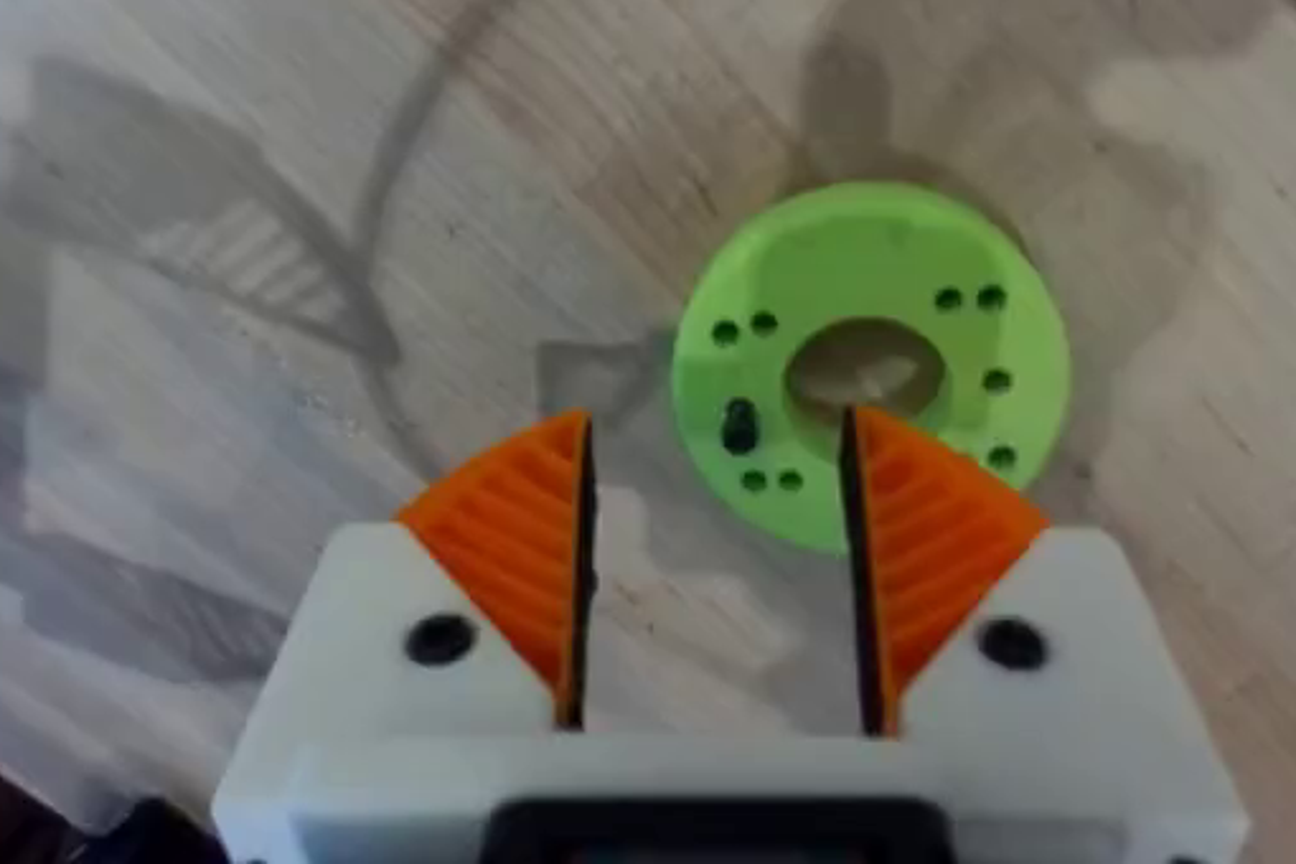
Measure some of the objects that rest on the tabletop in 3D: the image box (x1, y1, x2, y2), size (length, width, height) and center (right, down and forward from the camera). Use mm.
green plastic ring: [673, 183, 1070, 551], [85, 80, 23], [48, -17, 210] mm

